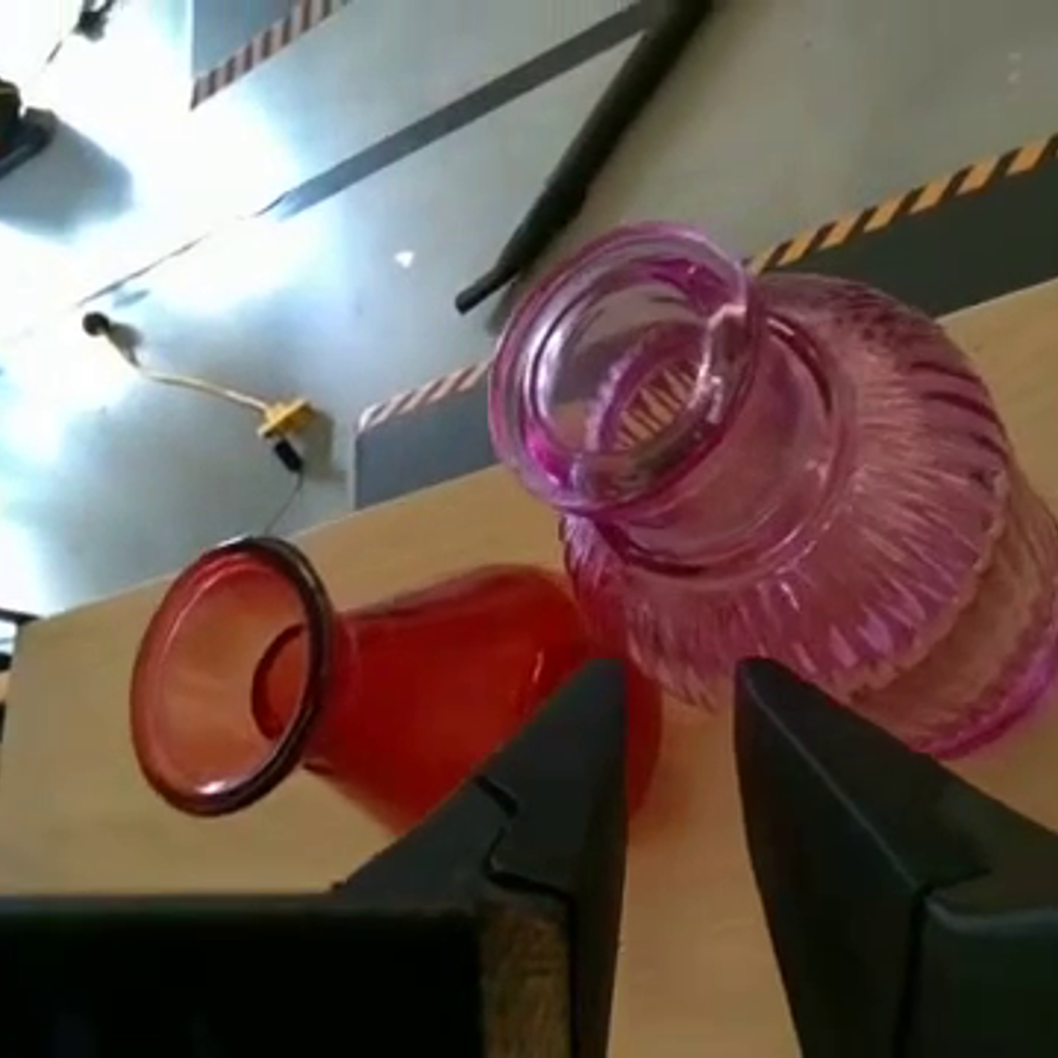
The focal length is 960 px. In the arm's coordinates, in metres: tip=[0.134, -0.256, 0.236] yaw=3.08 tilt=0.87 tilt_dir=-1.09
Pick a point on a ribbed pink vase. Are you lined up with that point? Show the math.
Ribbed pink vase: at (747, 424)
Where the gripper would land, going straight down: (922, 776)
Gap right in the image ≈ 0.010 m (as if seen from straight overhead; perspective puts the point's pixel left of the landing spot)
Gap up in the image ≈ 0.028 m
Image right, in the arm's axes = (cos(yaw), sin(yaw)) = (cos(3.08), sin(3.08)) = (-0.998, 0.062)
Image up, in the arm's axes = (-sin(yaw), cos(yaw)) = (-0.062, -0.998)
Move = gap right * image right + gap up * image up = 0.010 * (-0.998, 0.062) + 0.028 * (-0.062, -0.998) = (-0.012, -0.027) m
New position = tip + move = (0.134, -0.256) + (-0.012, -0.027) = (0.122, -0.283) m
Length of the move = sqrt((-0.012)^2 + (-0.027)^2) = 0.030 m
Lined up (within 0.02 m)? 0.030 >= 0.02, so no
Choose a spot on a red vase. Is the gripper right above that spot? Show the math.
Red vase: at (383, 692)
Where the gripper would land, going straight down: (922, 776)
Gap right in the image ≈ -0.067 m
Gap up in the image ≈ 0.009 m
Image right, in the arm's axes = (cos(yaw), sin(yaw)) = (cos(3.08), sin(3.08)) = (-0.998, 0.062)
Image up, in the arm's axes = (-sin(yaw), cos(yaw)) = (-0.062, -0.998)
Move = gap right * image right + gap up * image up = -0.067 * (-0.998, 0.062) + 0.009 * (-0.062, -0.998) = (0.066, -0.013) m
New position = tip + move = (0.134, -0.256) + (0.066, -0.013) = (0.200, -0.269) m
Length of the move = sqrt(0.066^2 + (-0.013)^2) = 0.067 m
Lined up (within 0.02 m)? 0.067 >= 0.02, so no
